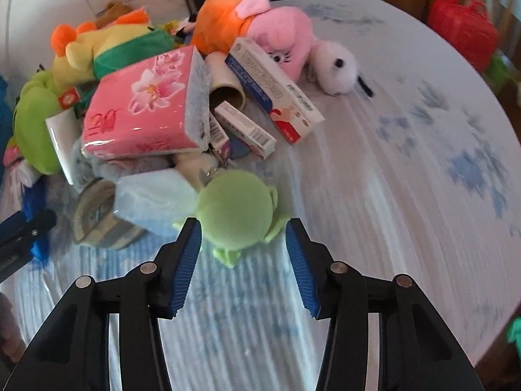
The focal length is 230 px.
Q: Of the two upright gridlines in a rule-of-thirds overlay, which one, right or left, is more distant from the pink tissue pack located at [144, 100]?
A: Right
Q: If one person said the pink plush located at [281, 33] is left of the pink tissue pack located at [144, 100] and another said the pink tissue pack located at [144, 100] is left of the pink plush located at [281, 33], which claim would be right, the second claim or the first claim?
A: The second claim
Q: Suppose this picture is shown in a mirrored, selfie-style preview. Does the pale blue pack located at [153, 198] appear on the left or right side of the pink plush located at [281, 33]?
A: Right
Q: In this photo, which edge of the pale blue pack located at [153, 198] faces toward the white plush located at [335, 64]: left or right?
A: Right
